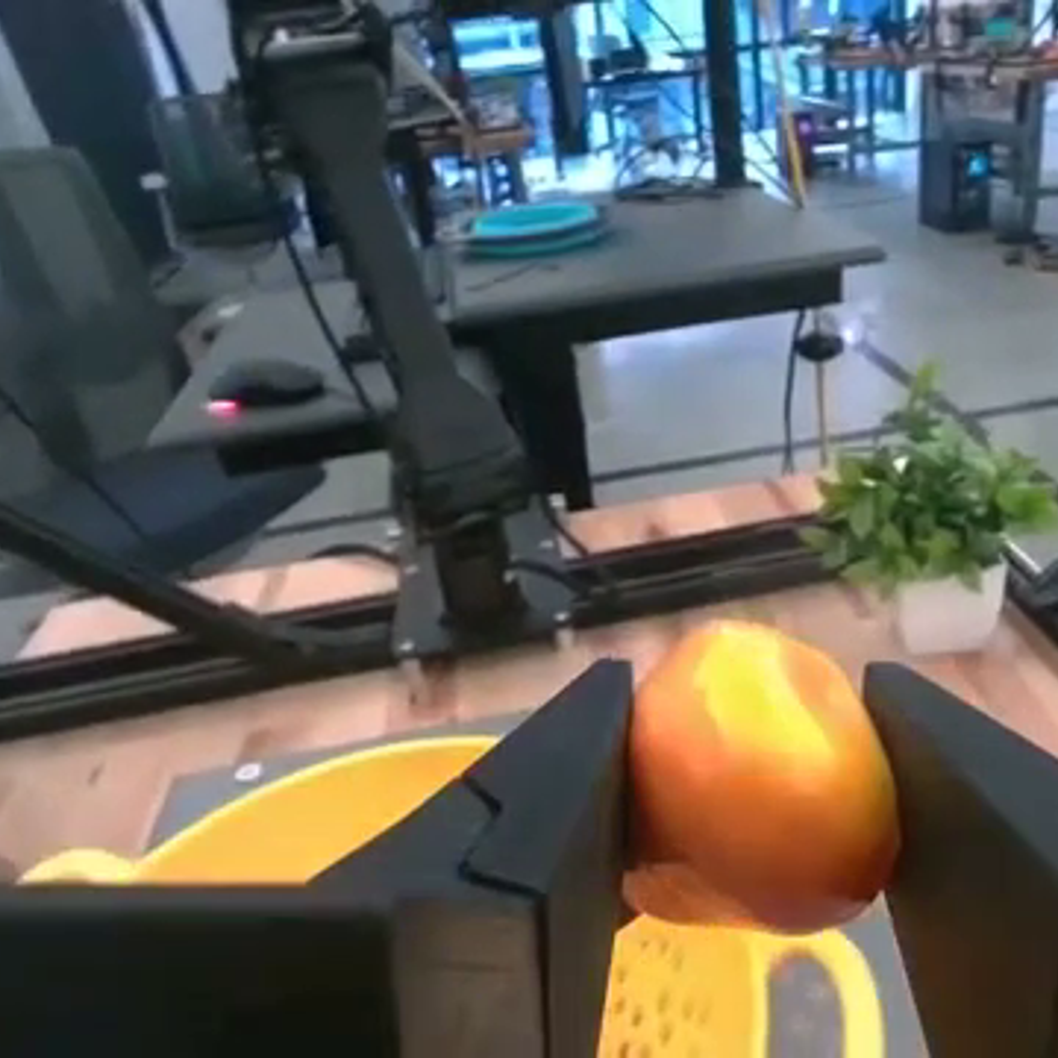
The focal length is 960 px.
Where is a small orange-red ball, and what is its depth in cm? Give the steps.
Position in the image: (753, 771)
Endpoints: (758, 926), (770, 626)
Size in pixels = sqrt((770 - 758)^2 + (926 - 626)^2) = 300 px
Actual size: about 2.9 cm
Depth = focal length * actual size / size in pixels = 960 * 2.9 / 300 = 9.3 cm
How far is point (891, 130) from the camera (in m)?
5.787
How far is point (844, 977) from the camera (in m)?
0.171
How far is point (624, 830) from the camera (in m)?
0.092
